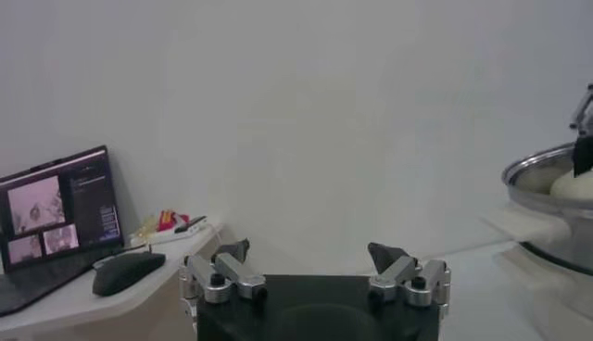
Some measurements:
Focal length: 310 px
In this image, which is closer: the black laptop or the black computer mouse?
The black computer mouse.

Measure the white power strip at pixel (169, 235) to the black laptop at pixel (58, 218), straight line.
34.7 cm.

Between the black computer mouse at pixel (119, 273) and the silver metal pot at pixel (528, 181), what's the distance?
60.6 cm.

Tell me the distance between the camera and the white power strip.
65.7 cm.

